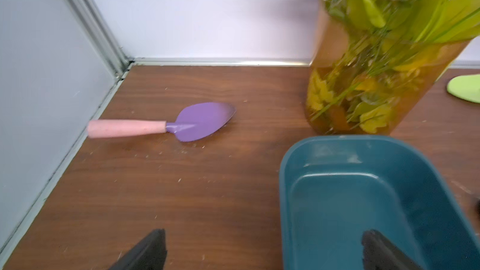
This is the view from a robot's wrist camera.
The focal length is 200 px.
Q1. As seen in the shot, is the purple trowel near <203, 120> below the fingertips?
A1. No.

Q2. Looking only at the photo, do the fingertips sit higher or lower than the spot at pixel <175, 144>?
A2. In the photo, the fingertips appear lower than the spot at pixel <175, 144>.

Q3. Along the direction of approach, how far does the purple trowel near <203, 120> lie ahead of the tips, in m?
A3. Something like 0.232 m.

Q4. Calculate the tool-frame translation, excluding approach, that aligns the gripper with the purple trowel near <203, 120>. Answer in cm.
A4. The gripper should go 9.4 cm left and 6.4 cm down.

